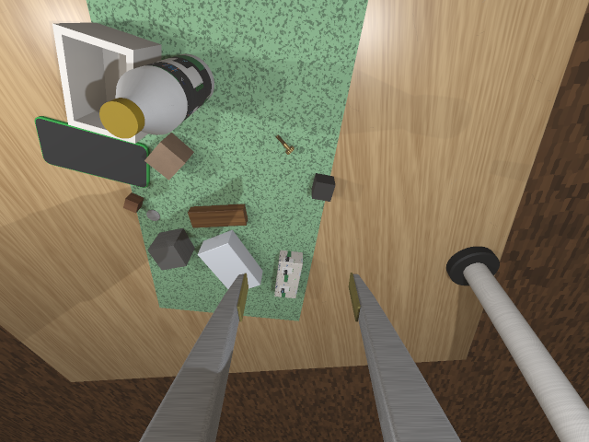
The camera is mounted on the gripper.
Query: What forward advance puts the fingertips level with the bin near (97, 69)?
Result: ~28.5cm.
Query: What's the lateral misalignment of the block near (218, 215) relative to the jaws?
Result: Left by 13.4cm.
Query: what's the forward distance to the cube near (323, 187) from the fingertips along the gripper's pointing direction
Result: ~27.3cm.
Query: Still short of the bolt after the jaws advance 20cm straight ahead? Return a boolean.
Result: True
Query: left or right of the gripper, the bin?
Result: Left.
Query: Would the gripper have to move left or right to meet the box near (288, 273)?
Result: Left.
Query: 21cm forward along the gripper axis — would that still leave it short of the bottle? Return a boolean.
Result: False
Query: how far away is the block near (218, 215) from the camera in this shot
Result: ~48.8cm.
